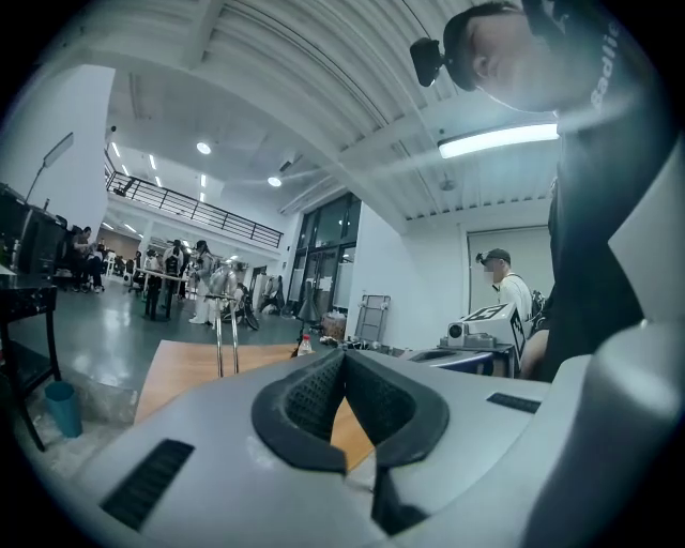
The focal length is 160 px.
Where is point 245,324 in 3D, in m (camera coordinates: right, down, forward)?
(-2.042, 1.104, 3.012)

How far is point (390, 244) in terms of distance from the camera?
3166 mm

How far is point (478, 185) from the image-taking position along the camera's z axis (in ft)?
5.535

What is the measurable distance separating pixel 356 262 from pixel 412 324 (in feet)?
5.781

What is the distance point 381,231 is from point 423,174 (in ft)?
5.277

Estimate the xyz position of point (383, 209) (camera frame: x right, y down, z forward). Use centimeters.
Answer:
(63.0, -97.9, 236.0)

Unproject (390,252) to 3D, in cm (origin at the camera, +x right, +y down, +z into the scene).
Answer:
(94.3, -40.9, 313.7)

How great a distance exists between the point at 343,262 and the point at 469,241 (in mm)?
2890

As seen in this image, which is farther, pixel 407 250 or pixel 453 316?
pixel 407 250

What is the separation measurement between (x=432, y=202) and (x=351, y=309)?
2585 mm

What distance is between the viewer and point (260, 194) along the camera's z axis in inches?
202.01

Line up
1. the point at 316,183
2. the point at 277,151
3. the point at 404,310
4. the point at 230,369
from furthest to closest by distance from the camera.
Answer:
the point at 316,183, the point at 277,151, the point at 404,310, the point at 230,369

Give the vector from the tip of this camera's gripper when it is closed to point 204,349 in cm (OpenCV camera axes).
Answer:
(-79.3, 38.7, 59.3)

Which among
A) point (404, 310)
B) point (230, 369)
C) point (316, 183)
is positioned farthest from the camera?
point (316, 183)

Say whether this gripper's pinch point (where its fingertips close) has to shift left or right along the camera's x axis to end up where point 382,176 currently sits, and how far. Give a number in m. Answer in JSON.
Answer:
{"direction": "right", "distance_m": 0.522}

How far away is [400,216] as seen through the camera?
2.771 metres

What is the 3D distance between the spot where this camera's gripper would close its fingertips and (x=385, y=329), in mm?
3062

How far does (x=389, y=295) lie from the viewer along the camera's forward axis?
297.8 cm

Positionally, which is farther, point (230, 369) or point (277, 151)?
point (277, 151)

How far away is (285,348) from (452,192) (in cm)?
281.7

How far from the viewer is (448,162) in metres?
1.493

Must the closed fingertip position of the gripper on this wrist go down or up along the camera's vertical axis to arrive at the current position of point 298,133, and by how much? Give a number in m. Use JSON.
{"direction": "up", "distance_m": 1.393}

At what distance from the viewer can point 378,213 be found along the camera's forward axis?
2.489 metres

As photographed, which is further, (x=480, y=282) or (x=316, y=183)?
(x=316, y=183)

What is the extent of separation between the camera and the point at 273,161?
149.81 inches

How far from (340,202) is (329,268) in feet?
6.707

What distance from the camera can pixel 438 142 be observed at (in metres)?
1.064
